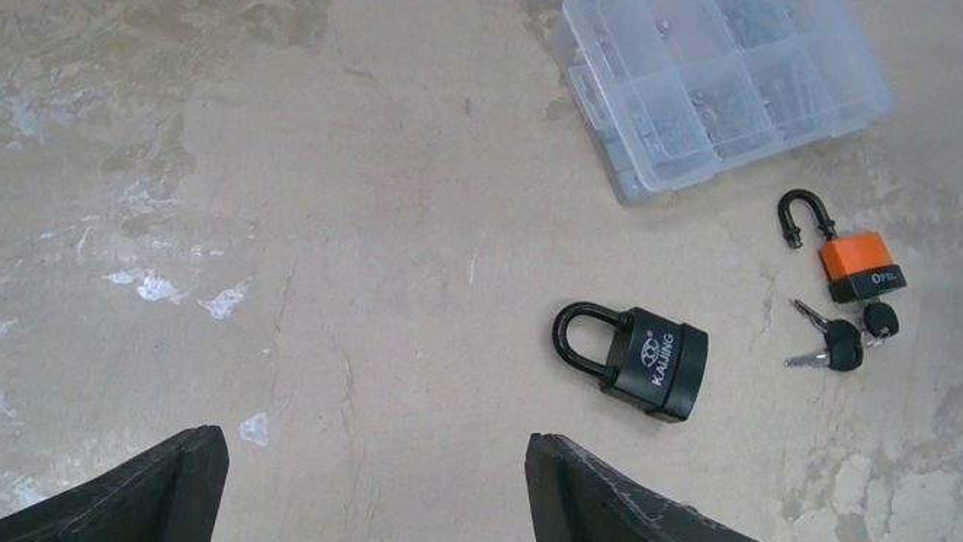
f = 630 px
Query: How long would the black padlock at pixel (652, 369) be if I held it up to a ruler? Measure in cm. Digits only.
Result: 8.9
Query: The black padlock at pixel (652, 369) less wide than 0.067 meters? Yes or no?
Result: yes
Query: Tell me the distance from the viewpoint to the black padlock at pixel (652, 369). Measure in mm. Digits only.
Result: 351
